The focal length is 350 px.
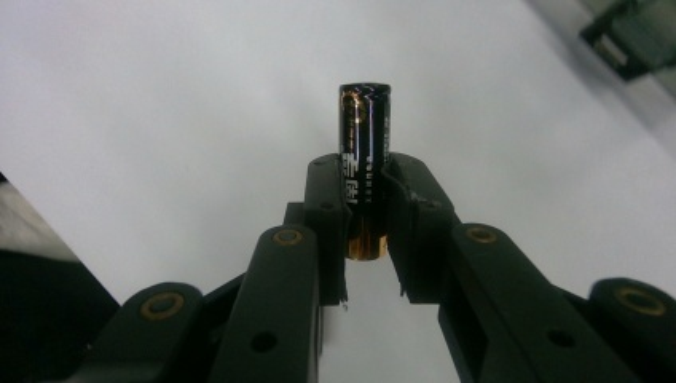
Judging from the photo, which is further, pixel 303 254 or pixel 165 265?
pixel 165 265

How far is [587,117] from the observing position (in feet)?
0.445

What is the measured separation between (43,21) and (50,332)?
0.226 metres

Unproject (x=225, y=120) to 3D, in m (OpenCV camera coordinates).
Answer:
(-0.048, -0.031, 0.149)

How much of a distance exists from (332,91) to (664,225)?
5.60 inches

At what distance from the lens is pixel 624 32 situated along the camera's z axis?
0.115m

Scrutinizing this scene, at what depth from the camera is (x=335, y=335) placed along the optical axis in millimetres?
152

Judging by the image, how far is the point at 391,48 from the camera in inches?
5.55

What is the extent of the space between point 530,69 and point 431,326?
0.113m

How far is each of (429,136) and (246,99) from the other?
0.258ft

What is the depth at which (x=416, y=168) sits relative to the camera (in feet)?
0.310

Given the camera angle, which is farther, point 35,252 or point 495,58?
point 35,252

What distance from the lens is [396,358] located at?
5.90 inches

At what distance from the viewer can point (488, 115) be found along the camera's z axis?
0.457ft

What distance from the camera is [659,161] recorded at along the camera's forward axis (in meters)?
0.134

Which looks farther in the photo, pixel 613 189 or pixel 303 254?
pixel 613 189

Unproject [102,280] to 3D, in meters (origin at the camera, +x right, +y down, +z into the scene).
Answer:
(-0.109, 0.041, 0.159)

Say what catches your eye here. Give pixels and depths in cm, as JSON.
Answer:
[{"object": "black battery", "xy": [365, 160], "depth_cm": 9.3}]
